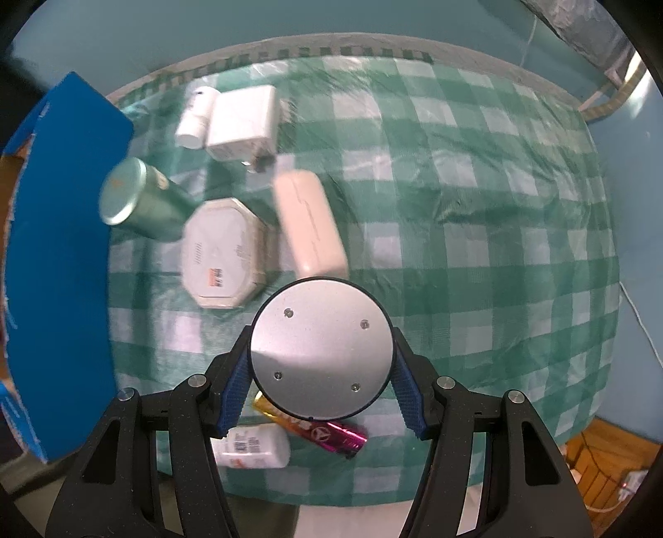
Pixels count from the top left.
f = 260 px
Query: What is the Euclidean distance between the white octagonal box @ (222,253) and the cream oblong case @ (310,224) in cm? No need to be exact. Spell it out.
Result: five centimetres
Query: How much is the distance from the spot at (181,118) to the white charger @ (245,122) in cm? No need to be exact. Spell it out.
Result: nine centimetres
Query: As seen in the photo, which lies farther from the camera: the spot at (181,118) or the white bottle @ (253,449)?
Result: the spot at (181,118)
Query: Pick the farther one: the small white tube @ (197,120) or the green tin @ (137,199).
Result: the small white tube
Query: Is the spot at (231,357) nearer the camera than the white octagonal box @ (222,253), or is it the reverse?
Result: the spot at (231,357)
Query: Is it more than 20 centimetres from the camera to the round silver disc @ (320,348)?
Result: no
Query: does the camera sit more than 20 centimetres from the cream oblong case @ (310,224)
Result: no
